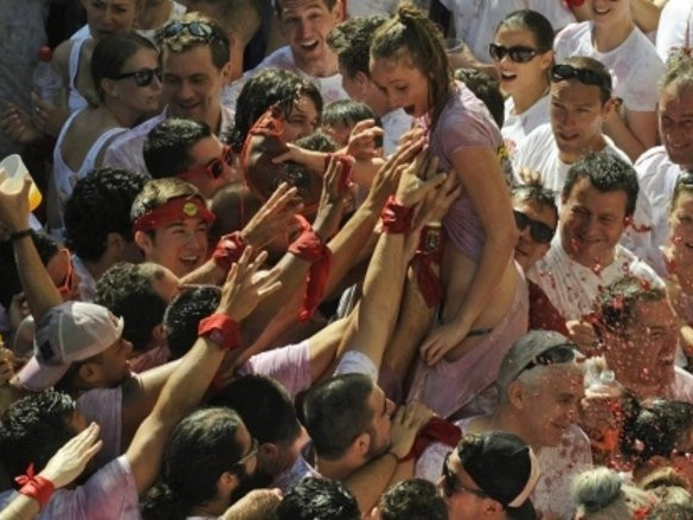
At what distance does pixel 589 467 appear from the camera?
17172mm

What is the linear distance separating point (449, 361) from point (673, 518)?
79.2 inches

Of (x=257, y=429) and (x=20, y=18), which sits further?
(x=20, y=18)

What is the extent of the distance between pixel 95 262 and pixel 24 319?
1.11 metres

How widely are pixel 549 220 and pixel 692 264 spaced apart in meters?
1.40

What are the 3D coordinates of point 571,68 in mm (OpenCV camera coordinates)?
(1030, -878, 20907)

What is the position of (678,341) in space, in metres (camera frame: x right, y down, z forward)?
(1.41, 0.35, 19.39)

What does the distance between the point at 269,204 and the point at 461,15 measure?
280 inches

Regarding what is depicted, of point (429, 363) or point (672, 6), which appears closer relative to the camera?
point (429, 363)

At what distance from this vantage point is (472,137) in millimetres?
16672

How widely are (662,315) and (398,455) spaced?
2675mm

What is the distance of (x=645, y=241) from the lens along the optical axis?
67.3ft

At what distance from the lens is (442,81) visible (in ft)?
55.1

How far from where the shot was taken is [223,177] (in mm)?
19437

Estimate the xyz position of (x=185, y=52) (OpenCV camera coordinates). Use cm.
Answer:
(-73, -94, 2066)

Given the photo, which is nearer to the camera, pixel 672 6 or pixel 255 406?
pixel 255 406

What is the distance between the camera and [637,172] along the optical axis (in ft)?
69.9

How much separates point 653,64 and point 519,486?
7.02 metres

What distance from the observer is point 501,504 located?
1559 cm

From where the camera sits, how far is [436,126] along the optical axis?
1688cm

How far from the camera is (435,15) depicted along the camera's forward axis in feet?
81.2
